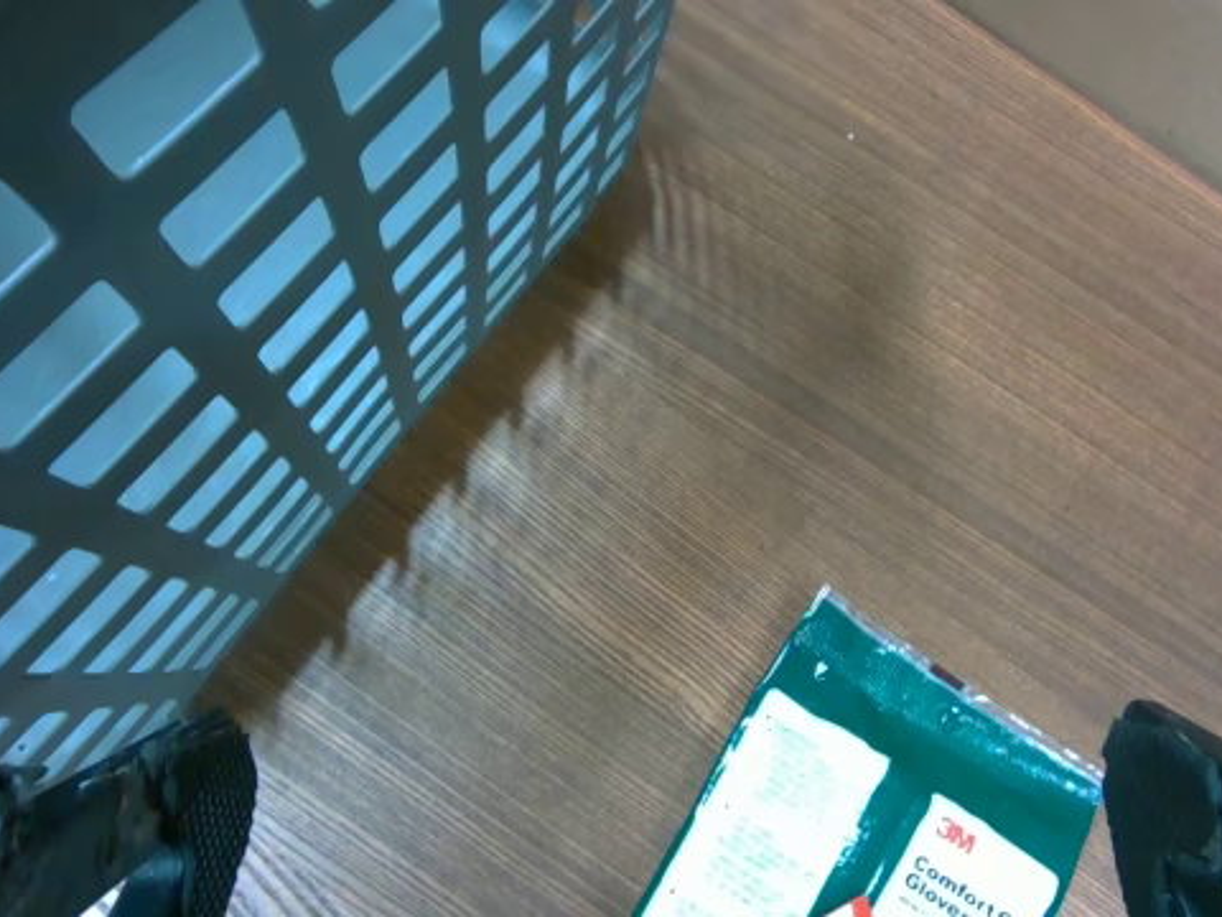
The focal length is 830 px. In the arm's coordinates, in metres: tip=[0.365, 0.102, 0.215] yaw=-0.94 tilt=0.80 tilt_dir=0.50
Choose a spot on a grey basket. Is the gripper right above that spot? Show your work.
Grey basket: pixel (227, 202)
Going straight down, the gripper lands at: (599, 746)
Offset right in the picture: about -0.070 m
Offset up in the picture: about 0.081 m
Picture right, in the arm's axes = (cos(yaw), sin(yaw)) = (cos(-0.94), sin(-0.94)) = (0.590, -0.808)
Picture up, in the arm's axes = (-sin(yaw), cos(yaw)) = (0.808, 0.590)
Move = offset right * picture right + offset up * picture up = -0.070 * (0.590, -0.808) + 0.081 * (0.808, 0.590) = (0.024, 0.104) m
Goal = tip + move = (0.365, 0.102) + (0.024, 0.104) = (0.389, 0.206) m
Length of the move = sqrt(0.024^2 + 0.104^2) = 0.107 m
Lined up (within 0.02 m)? 0.107 >= 0.02, so no
